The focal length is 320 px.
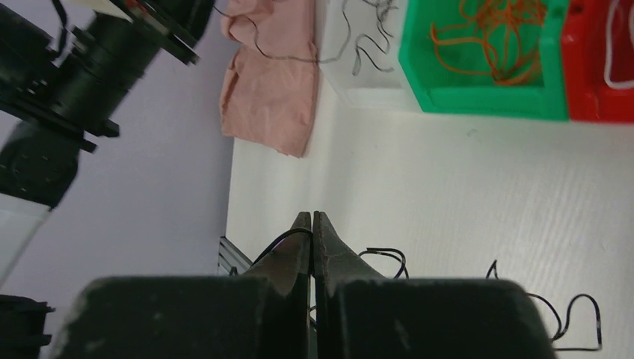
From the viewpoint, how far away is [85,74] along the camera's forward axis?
28.2cm

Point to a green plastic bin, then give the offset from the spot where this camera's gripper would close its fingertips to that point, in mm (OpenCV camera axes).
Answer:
(479,97), offset (133, -83, 107)

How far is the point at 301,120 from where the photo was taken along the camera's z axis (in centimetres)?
51.7

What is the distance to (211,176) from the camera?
2.687 feet

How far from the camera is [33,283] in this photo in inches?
25.62

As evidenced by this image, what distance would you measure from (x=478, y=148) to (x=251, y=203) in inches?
19.86

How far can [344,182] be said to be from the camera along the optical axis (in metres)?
0.45

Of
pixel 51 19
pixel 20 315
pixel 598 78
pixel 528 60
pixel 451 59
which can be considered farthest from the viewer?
pixel 51 19

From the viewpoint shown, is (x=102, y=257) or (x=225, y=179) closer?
(x=102, y=257)

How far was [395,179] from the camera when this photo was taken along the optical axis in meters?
0.38

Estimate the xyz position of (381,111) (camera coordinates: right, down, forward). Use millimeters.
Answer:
(82, -85, 400)

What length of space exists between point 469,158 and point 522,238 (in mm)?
85

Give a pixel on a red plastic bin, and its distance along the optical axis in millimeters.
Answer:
(599, 97), 195 millimeters

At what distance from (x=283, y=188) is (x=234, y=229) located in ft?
0.84

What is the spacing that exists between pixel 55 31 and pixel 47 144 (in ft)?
1.57

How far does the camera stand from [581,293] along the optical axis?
0.23 meters

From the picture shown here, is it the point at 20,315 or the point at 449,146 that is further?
the point at 20,315

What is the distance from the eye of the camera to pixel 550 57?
0.19 meters

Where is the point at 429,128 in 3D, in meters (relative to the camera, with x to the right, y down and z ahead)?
(0.121, -0.056, 0.343)
